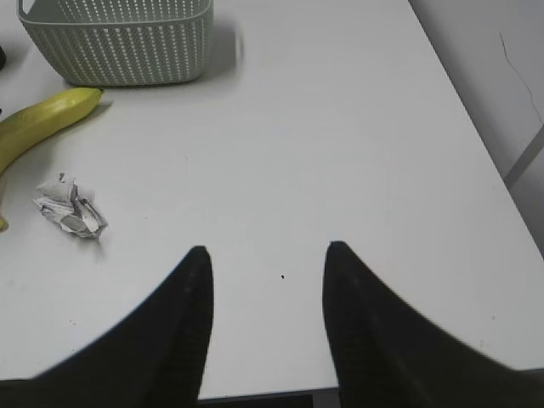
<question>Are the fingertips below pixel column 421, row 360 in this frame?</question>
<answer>No.</answer>
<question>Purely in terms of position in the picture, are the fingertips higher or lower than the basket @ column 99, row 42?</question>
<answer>Lower.</answer>
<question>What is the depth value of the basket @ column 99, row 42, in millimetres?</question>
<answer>445 mm.</answer>
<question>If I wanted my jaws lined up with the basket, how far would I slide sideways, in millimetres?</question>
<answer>Left: 174 mm.</answer>
